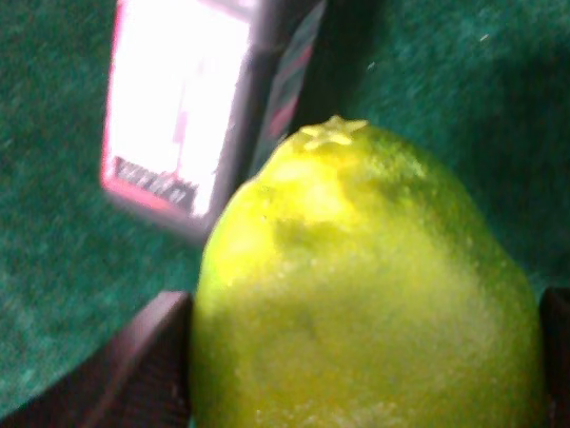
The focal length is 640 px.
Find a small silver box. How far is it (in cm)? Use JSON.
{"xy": [195, 80], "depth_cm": 15.6}
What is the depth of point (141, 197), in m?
0.180
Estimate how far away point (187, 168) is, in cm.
17.0
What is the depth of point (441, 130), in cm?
19.4
